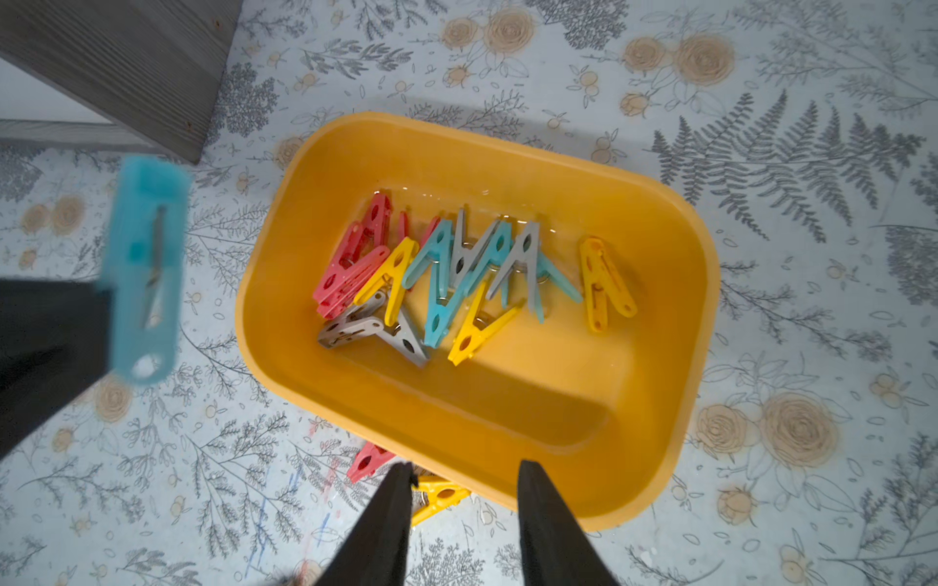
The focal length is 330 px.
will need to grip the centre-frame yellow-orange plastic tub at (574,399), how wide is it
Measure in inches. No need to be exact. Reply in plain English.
The centre-frame yellow-orange plastic tub at (574,399) has a width of 6 inches.
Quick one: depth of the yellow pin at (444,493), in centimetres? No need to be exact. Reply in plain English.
The yellow pin at (444,493) has a depth from the camera of 21 centimetres.
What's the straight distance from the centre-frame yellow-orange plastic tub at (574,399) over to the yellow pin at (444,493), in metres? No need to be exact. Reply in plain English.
Straight-line distance, the centre-frame yellow-orange plastic tub at (574,399) to the yellow pin at (444,493): 0.10 metres.
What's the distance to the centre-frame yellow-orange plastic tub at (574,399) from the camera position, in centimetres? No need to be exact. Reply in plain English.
The centre-frame yellow-orange plastic tub at (574,399) appears at a camera distance of 22 centimetres.
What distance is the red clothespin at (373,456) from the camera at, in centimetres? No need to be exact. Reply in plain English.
The camera sees the red clothespin at (373,456) at a depth of 22 centimetres.
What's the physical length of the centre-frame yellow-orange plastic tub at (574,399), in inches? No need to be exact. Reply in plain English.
The actual length of the centre-frame yellow-orange plastic tub at (574,399) is close to 10 inches.
